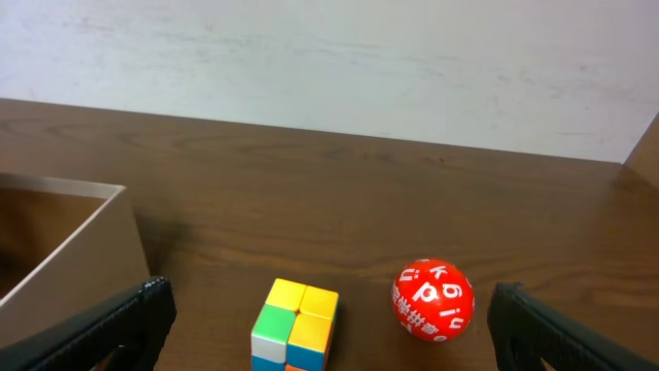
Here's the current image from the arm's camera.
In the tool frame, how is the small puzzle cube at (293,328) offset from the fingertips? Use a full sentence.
In the tool frame, the offset from the fingertips to the small puzzle cube at (293,328) is 0.8 in to the left, 4.1 in down and 3.4 in forward.
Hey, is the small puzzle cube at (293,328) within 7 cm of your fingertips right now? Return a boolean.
false
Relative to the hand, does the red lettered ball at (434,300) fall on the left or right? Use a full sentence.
With respect to the fingers, the red lettered ball at (434,300) is located on the right.
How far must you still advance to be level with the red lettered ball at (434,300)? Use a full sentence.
Moving straight along its axis, the tool tip reaches the level of the red lettered ball at (434,300) after 4.5 in.
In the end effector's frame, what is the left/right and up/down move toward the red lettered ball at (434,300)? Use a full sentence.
To line the gripper up with the red lettered ball at (434,300) in its own frame, it should move 3.0 in to the right and 4.2 in down.
